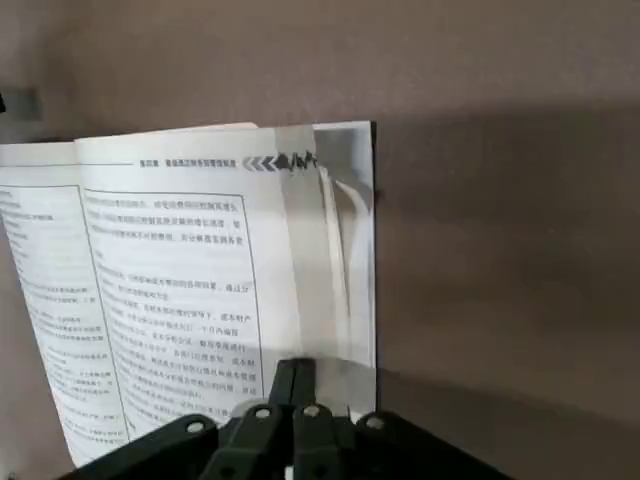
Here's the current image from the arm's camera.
Question: Is point column 48, row 50 nearer the camera than point column 615, row 139, or is it the reverse?
Answer: Closer: point column 615, row 139

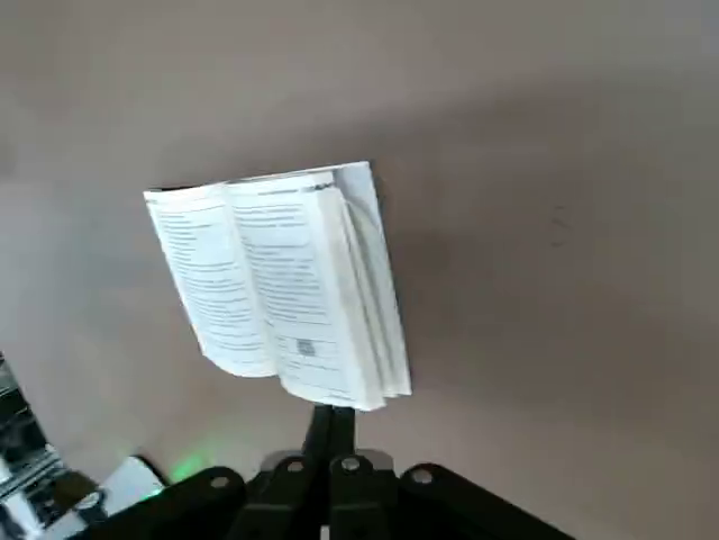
Question: Is point column 181, row 389 nearer the camera than point column 449, row 433, or is it the reverse?
Answer: Closer: point column 449, row 433

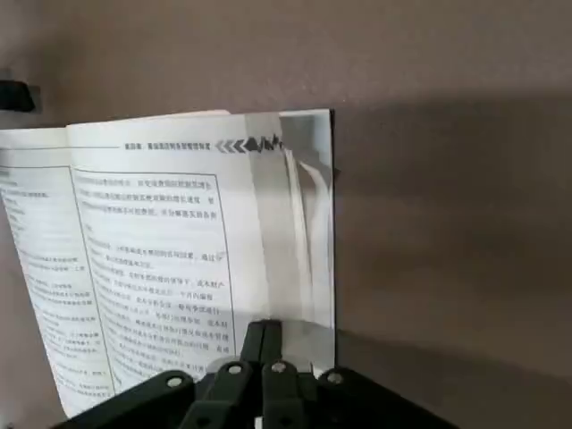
Question: Is point column 50, row 153 nearer the camera than point column 189, row 58, or is it the reverse?
Answer: Closer: point column 189, row 58

